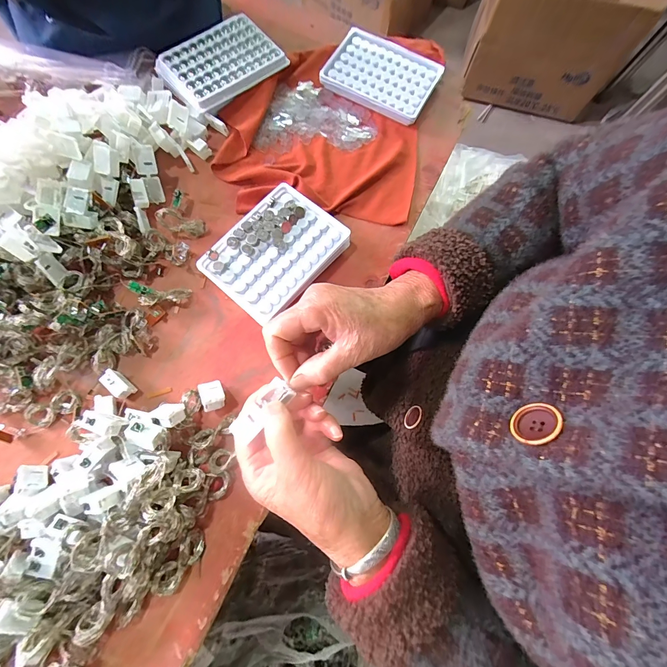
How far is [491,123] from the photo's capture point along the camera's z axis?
1.076 metres

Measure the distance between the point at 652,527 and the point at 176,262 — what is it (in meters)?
0.392

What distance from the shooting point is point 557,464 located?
147 millimetres

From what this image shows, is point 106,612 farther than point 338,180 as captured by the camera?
No

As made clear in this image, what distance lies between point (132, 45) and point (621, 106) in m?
1.626

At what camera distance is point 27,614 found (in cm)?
23.3

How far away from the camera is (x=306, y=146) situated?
1.287ft

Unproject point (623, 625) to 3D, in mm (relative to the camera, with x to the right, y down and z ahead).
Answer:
(109, 110, 125)

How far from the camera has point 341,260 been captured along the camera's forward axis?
35.7 centimetres

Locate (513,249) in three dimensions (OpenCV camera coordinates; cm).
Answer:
(15.1, -7.0, 27.9)

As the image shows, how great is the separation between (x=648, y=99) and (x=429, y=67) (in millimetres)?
1061

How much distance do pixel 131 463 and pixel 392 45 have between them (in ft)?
1.788

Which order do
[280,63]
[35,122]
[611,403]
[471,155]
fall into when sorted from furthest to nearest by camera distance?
[471,155] > [280,63] > [35,122] > [611,403]

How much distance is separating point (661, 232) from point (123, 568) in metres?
0.383

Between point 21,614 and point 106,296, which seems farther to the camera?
point 106,296

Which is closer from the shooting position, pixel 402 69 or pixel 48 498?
pixel 48 498

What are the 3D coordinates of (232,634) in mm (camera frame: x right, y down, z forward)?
(-150, 447, 495)

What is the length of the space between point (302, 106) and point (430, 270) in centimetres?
28.8

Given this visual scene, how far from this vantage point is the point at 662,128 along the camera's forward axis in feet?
0.701

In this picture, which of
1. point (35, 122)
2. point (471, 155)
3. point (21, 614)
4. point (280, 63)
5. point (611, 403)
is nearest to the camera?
point (611, 403)

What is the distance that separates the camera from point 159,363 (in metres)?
0.323

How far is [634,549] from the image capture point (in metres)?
0.132

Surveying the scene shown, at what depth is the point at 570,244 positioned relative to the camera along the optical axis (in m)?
0.277
